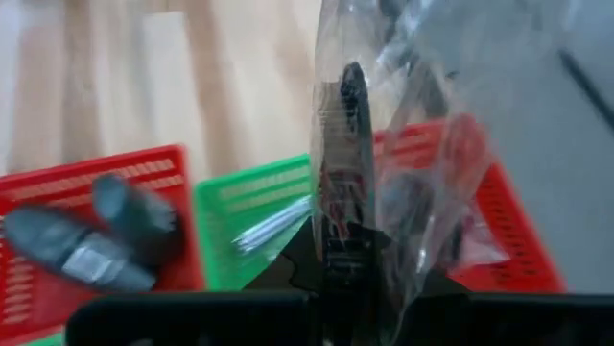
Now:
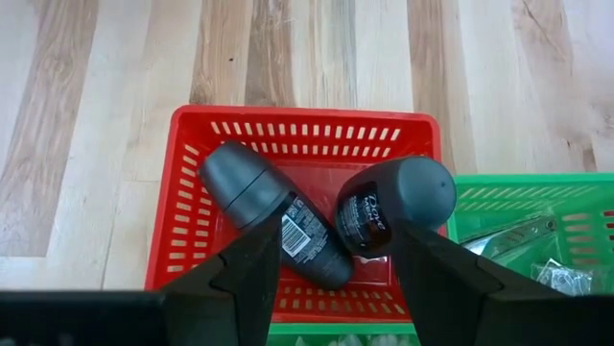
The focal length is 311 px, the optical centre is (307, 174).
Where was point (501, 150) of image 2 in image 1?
[276, 155]
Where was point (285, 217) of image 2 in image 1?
[82, 249]
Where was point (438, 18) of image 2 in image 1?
[217, 69]
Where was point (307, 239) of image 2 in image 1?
[108, 262]
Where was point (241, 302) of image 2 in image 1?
on the gripper
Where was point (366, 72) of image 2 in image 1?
[164, 121]
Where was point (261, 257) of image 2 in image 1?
on the gripper
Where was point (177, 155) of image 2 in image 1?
out of view
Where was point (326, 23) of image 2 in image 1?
[127, 91]
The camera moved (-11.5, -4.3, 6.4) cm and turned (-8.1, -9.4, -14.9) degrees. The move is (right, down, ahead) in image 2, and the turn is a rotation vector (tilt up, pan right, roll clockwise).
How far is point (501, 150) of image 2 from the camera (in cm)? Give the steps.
Same point in image 1: (276, 155)
Lens distortion: small
Without the rotation = (276, 155) rotated by (8.1, 9.4, 14.9) degrees = (338, 110)
Parallax in x = 338 - 501 = -163 px
Pixels from centre = 338 - 307 = 31 px
Depth = (focal length * move right - pixels from centre * move ahead) / parallax = (311 * (-11.5) - 31 * 6.4) / (-163) = (-3576.5 - 198.4) / (-163) = -3774.9 / (-163) = 23.2 cm
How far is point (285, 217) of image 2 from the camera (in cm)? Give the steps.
Same point in image 1: (82, 249)
Lens distortion: small
Without the rotation = (82, 249) rotated by (8.1, 9.4, 14.9) degrees = (149, 152)
Parallax in x = 149 - 285 = -136 px
Pixels from centre = 149 - 307 = -158 px
Depth = (focal length * move right - pixels from centre * move ahead) / parallax = (311 * (-11.5) - (-158) * 6.4) / (-136) = (-3576.5 - (-1011.2)) / (-136) = -2565.3 / (-136) = 18.9 cm
